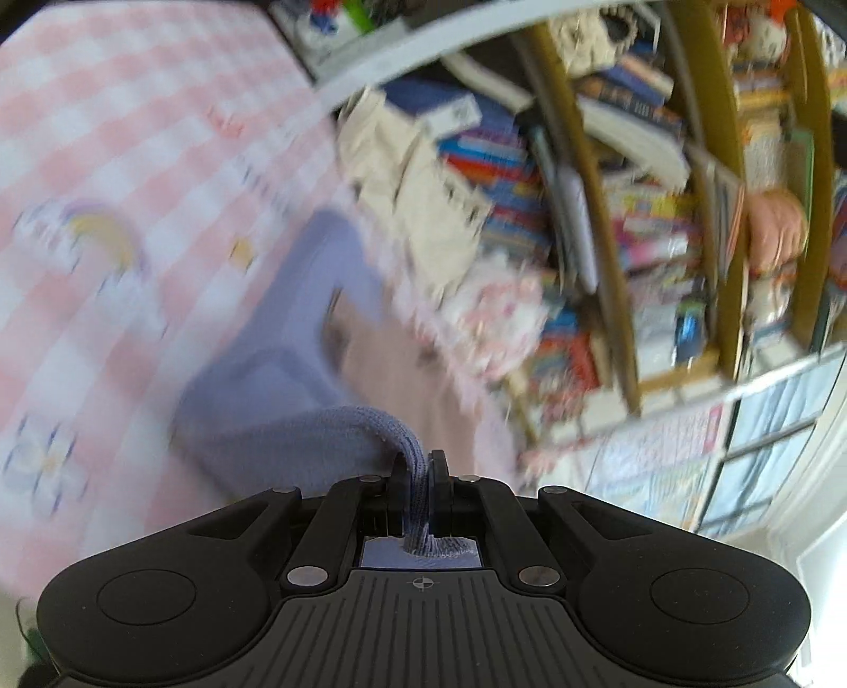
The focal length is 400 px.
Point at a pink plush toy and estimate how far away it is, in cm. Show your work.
Position in the image: (498, 318)
Edges: (469, 350), (534, 269)
Apparent span = √((534 − 469)² + (350 − 269)²) = 104 px
Actual span ≈ 17.7 cm
Distance = focal length × actual span ÷ apparent span = 400 × 17.7 ÷ 104 = 68.1 cm
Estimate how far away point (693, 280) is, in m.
0.661
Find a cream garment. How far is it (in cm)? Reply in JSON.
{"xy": [419, 175], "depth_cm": 50.9}
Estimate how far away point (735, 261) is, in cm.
62.5
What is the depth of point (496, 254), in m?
0.640
